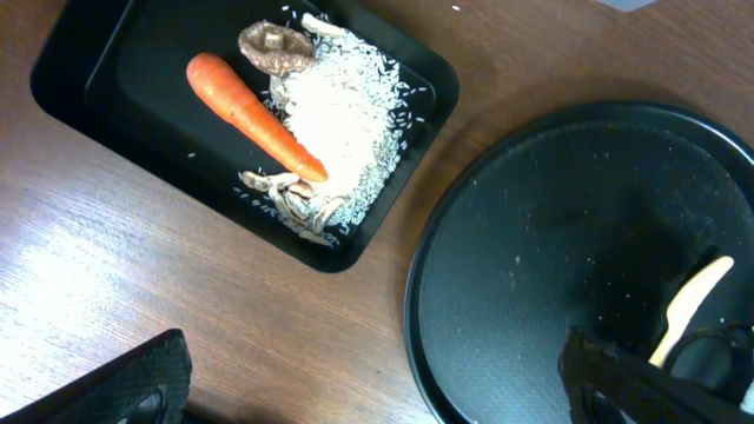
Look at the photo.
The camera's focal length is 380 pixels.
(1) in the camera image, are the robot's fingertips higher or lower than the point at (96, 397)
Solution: higher
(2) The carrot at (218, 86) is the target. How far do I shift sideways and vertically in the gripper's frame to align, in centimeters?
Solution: left: 11.9, up: 3.2
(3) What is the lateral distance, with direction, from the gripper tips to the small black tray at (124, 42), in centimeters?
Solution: left: 20.3
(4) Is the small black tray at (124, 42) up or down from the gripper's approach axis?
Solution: up
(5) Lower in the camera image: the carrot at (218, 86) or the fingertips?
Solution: the fingertips
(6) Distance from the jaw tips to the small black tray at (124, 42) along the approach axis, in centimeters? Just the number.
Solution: 26.1
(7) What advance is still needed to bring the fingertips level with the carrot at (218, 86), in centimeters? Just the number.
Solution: 22.6
